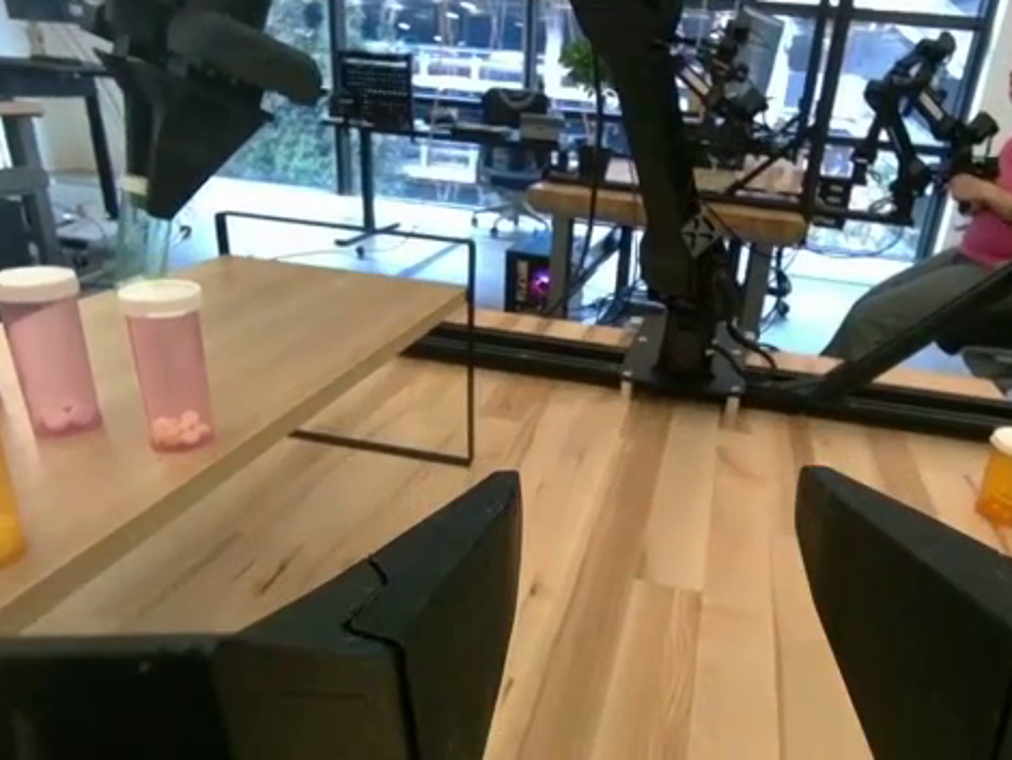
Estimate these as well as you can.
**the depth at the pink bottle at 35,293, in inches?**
9.9

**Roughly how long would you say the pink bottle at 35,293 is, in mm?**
66

